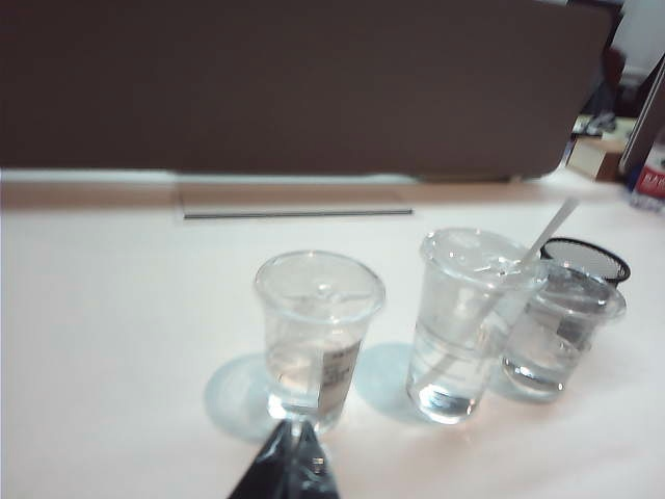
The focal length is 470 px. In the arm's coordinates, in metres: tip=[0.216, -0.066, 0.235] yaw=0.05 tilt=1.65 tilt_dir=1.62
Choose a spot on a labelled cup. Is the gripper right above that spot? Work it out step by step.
Labelled cup: at (317, 333)
Where the gripper would land: below the image
Error right in the image: about 0.004 m
Error up in the image: about 0.195 m
Image right, in the arm's axes = (cos(yaw), sin(yaw)) = (cos(0.05), sin(0.05)) = (0.999, 0.050)
Image up, in the arm's axes = (-sin(yaw), cos(yaw)) = (-0.050, 0.999)
Move = error right * image right + error up * image up = 0.004 * (0.999, 0.050) + 0.195 * (-0.050, 0.999) = (-0.006, 0.195) m
Goal = tip + move = (0.216, -0.066) + (-0.006, 0.195) = (0.210, 0.129) m
Length of the move = sqrt((-0.006)^2 + 0.195^2) = 0.195 m
Lined up (within 0.02 m)? 0.195 >= 0.02, so no
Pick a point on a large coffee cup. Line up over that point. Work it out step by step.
Large coffee cup: at (468, 325)
Where the gripper would land: below the image
Error right in the image: about 0.117 m
Error up in the image: about 0.231 m
Image right, in the arm's axes = (cos(yaw), sin(yaw)) = (cos(0.05), sin(0.05)) = (0.999, 0.050)
Image up, in the arm's axes = (-sin(yaw), cos(yaw)) = (-0.050, 0.999)
Move = error right * image right + error up * image up = 0.117 * (0.999, 0.050) + 0.231 * (-0.050, 0.999) = (0.105, 0.237) m
Goal = tip + move = (0.216, -0.066) + (0.105, 0.237) = (0.321, 0.171) m
Length of the move = sqrt(0.105^2 + 0.237^2) = 0.259 m
Lined up before moving (within 0.02 m)? 0.259 >= 0.02, so no
